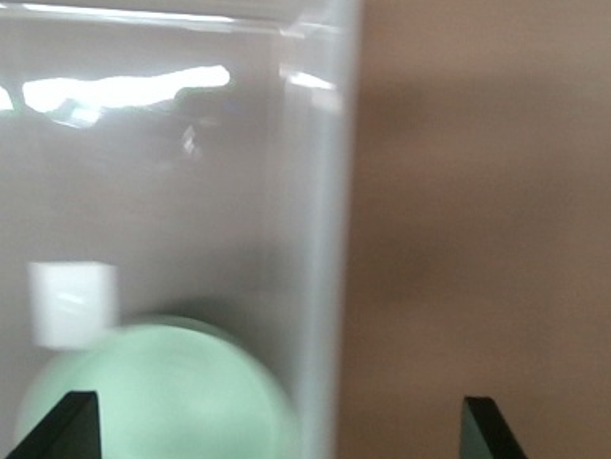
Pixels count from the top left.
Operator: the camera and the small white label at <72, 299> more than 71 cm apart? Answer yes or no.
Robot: No
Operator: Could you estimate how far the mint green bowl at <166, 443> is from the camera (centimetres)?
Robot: Around 34.3 cm.
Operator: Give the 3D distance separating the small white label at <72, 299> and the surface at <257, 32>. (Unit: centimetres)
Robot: It's about 16.9 cm.
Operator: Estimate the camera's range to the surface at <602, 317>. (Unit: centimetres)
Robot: Looks like 35.6 cm.
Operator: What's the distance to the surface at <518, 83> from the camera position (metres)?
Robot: About 0.323 m from the camera.
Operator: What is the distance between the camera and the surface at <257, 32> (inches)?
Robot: Depth: 12.1 in.
